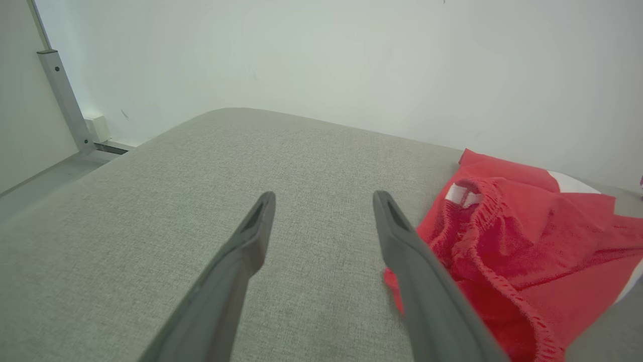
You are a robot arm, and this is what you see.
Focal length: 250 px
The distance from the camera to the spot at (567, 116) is 54.6 centimeters.
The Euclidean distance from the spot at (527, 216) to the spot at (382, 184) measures 15.0 centimeters.
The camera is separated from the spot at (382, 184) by 30.2 centimeters.
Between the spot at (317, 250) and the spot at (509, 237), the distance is 17.6 centimeters.
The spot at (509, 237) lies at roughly 21.5 centimeters from the camera.
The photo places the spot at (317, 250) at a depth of 21.9 centimeters.
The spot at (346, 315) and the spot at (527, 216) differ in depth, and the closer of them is the spot at (346, 315).
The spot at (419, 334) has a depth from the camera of 6.5 centimeters.
